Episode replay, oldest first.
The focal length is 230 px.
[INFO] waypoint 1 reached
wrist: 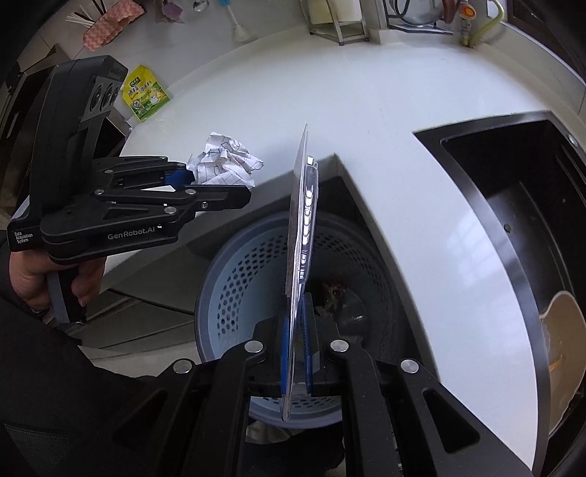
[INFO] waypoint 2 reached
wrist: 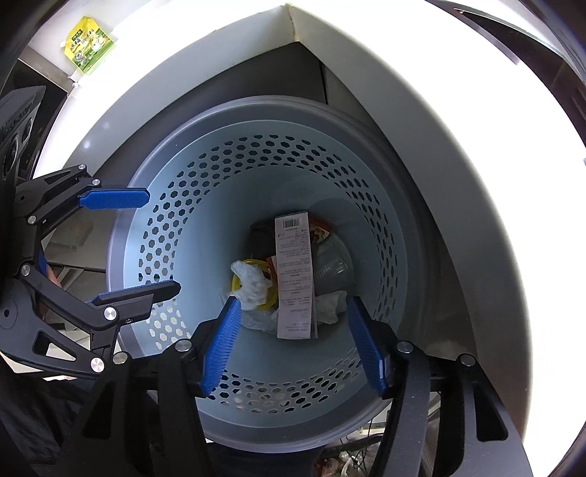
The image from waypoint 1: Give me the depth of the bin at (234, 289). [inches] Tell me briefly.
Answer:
Relative to the camera, the bin at (234, 289) sits at a depth of 13.5 in.
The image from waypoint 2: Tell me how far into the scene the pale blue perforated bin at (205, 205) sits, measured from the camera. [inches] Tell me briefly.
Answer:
The z-distance from the camera to the pale blue perforated bin at (205, 205) is 9.8 in.
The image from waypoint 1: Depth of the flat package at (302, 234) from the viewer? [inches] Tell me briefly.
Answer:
Seen from the camera, the flat package at (302, 234) lies at a depth of 4.7 in.
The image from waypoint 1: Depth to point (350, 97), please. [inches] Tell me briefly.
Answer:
Along the camera's viewing axis, point (350, 97) is 10.0 in out.
